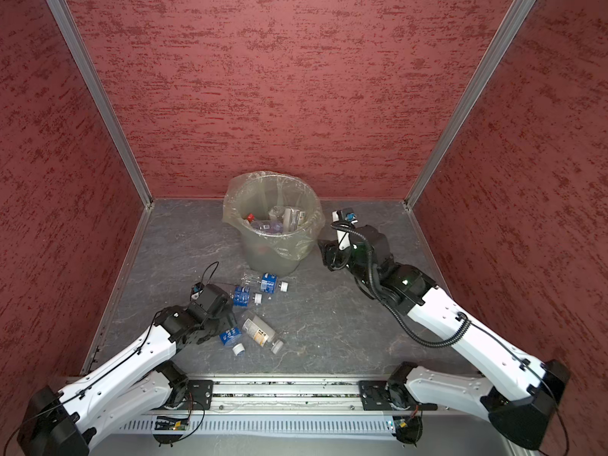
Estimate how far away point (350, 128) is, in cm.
99.3
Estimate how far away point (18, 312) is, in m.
0.626
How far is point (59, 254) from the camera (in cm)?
75.1
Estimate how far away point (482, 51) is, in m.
0.805
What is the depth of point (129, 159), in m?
1.082
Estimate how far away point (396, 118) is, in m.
0.960
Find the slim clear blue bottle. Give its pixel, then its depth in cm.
(276, 227), 95.8 cm
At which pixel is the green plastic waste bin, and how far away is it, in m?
(260, 207), 1.004 m
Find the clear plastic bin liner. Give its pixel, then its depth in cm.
(252, 192), 93.9 cm
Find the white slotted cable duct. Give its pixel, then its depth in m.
(157, 425), 0.744 m
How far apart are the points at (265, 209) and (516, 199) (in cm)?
73.0
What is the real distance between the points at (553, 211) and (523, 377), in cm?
46.3
